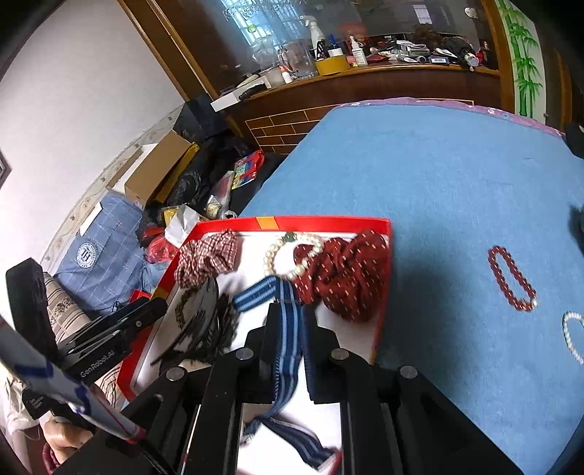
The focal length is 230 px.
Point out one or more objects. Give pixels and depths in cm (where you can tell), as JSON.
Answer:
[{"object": "blue cloth", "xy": [438, 175], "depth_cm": 23.1}, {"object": "red bead bracelet", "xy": [511, 280]}, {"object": "white bead bracelet", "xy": [571, 336]}, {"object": "striped strap", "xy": [288, 322]}]

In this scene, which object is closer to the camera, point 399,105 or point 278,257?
point 278,257

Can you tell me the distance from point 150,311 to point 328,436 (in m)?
0.183

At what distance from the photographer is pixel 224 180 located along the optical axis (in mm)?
947

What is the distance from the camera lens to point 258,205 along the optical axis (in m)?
0.345

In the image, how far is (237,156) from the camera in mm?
1039

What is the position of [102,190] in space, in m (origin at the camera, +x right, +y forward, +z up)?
(-1.094, 0.942, 0.367)

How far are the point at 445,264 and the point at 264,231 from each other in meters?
0.203

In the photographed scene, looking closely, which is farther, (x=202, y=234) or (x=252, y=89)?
(x=252, y=89)

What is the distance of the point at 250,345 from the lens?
87 mm

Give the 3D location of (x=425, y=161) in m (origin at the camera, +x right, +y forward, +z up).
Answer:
(0.194, 0.255, 0.129)

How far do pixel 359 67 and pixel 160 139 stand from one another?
125.9 cm

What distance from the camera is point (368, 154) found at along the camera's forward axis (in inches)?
12.39

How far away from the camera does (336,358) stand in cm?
7.4

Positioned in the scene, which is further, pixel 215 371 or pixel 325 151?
pixel 325 151

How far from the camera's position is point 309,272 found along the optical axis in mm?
177

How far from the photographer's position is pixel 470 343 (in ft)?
0.396

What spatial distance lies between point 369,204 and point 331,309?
143 mm
